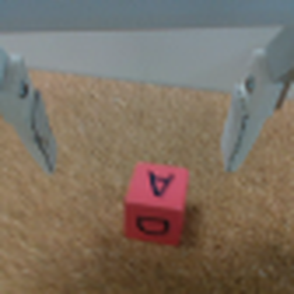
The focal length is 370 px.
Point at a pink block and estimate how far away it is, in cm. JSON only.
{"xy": [155, 204], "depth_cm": 20.8}
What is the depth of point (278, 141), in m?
0.309
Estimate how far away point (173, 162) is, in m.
0.284
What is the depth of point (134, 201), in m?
0.209
